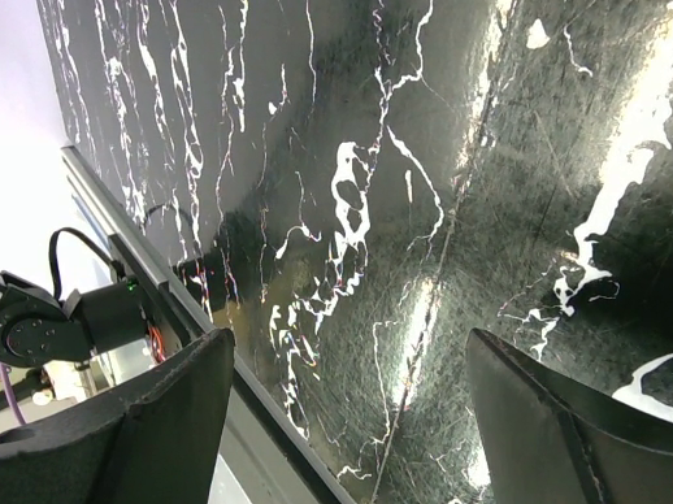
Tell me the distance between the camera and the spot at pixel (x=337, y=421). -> 0.275 meters
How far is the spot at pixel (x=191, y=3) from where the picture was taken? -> 0.273 meters
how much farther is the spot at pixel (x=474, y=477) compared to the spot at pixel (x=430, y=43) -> 0.039 meters
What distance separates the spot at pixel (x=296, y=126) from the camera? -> 0.225 meters
